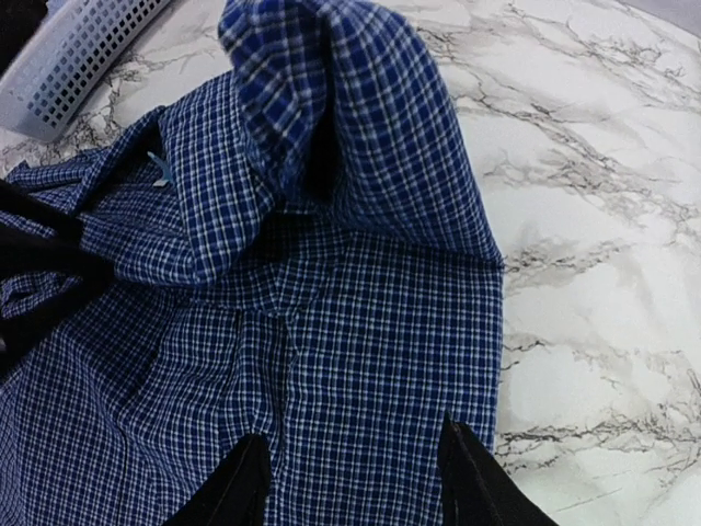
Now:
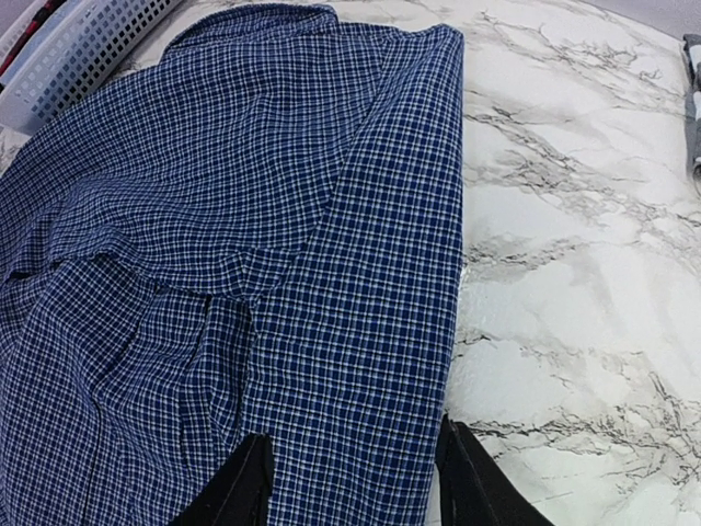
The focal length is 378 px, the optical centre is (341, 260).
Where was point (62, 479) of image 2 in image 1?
[87, 512]
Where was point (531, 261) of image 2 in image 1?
[580, 264]
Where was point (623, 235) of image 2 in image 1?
[661, 235]
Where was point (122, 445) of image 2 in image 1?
[153, 472]
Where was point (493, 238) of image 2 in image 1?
[542, 241]
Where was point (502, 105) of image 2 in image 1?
[540, 102]
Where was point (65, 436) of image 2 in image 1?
[86, 466]
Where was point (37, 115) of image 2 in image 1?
[33, 113]
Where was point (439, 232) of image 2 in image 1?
moved
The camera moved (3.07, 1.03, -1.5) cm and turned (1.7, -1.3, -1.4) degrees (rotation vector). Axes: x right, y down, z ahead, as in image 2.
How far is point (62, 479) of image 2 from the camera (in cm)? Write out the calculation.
In image 1: (87, 512)
Lens distortion: too large to triangulate
Depth ≈ 17.7 cm
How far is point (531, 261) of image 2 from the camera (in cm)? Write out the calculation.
In image 1: (580, 264)
Lens distortion: too large to triangulate
Depth ≈ 19.5 cm
